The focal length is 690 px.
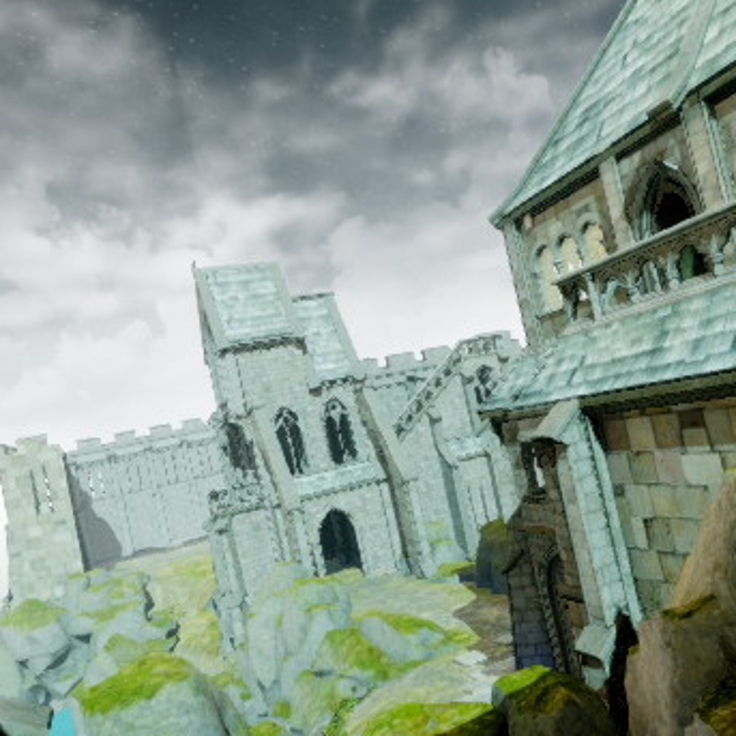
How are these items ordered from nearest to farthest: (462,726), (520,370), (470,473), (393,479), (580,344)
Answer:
(462,726), (580,344), (520,370), (393,479), (470,473)

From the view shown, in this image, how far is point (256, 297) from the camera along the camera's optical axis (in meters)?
44.0

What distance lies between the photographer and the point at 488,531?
34.9 metres

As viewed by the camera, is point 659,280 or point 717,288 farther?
point 659,280

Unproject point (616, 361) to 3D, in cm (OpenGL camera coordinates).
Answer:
(471, 10, -1279)

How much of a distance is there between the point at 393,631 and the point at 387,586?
12101mm

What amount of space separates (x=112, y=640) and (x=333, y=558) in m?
16.5

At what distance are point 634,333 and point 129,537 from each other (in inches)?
2670

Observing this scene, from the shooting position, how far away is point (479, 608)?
3085 cm

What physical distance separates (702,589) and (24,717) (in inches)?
297

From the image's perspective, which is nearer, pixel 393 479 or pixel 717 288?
pixel 717 288

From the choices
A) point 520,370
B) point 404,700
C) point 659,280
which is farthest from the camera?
point 404,700

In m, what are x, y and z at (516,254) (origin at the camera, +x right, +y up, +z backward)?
(4.39, 3.30, -20.18)

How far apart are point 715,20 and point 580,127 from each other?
15.2 feet

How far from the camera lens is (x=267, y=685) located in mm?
33772

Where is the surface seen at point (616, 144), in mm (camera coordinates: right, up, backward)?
(5806, 5145, -15919)

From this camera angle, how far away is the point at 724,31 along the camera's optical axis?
546 inches

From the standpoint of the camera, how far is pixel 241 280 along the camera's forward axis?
146 feet

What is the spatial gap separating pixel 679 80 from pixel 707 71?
55cm

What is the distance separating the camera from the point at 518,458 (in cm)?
2006

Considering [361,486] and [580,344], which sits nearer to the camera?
[580,344]

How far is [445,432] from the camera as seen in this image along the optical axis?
47.0 meters

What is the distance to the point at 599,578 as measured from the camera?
42.4ft
